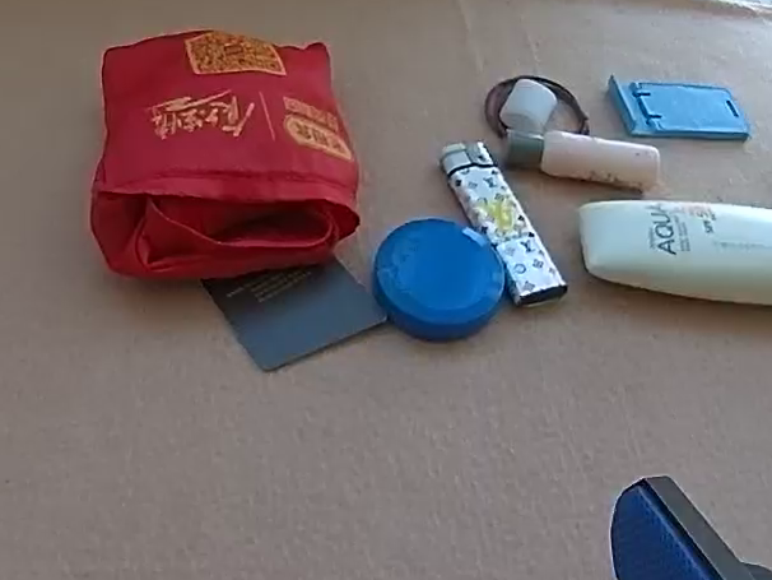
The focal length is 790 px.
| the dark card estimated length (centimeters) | 5.0 |
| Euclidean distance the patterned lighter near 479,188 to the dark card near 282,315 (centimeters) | 10.0 |
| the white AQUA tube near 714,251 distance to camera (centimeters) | 28.1 |
